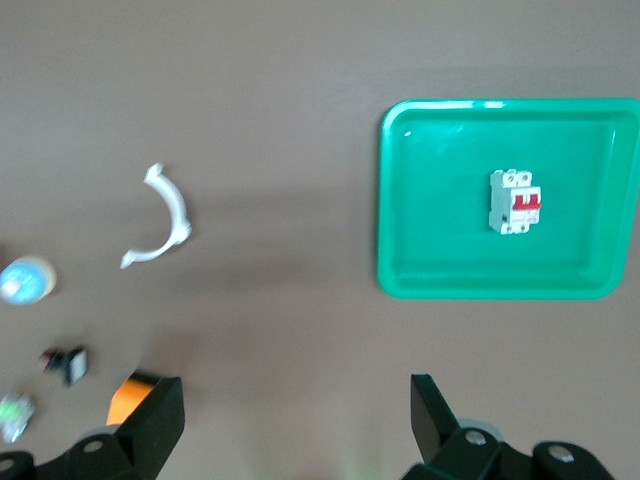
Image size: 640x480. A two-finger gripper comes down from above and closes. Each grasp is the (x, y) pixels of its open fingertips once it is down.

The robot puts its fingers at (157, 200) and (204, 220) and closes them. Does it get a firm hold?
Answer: Yes

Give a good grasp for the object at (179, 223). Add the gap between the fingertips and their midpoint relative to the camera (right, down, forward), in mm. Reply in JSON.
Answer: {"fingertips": [[170, 227], [196, 237]], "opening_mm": 40, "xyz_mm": [-198, -13, 551]}

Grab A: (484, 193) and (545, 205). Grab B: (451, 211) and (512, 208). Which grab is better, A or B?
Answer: A

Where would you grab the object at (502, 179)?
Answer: [[487, 204], [543, 200]]

